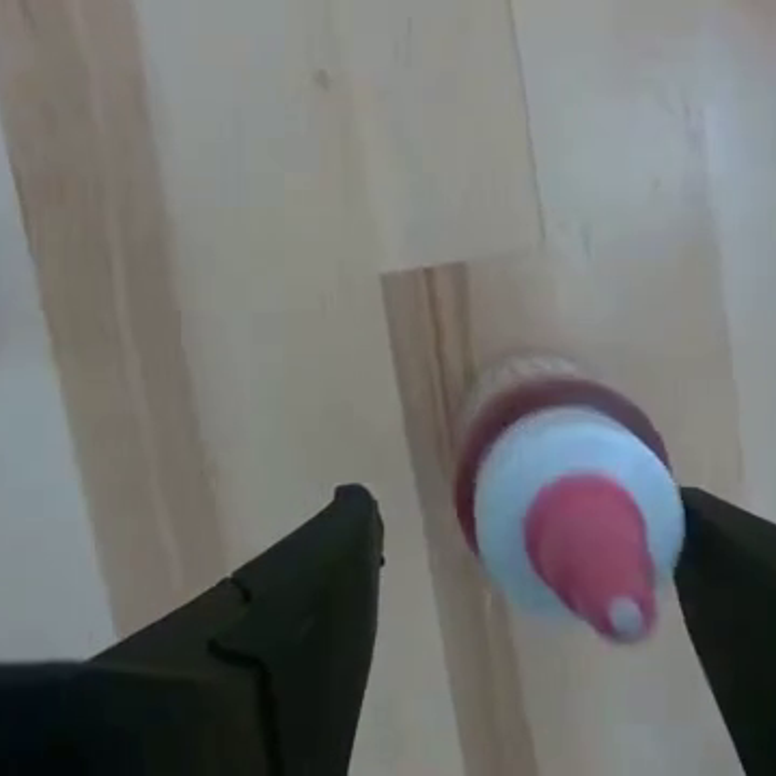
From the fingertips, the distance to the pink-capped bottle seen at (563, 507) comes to 0.026 metres.
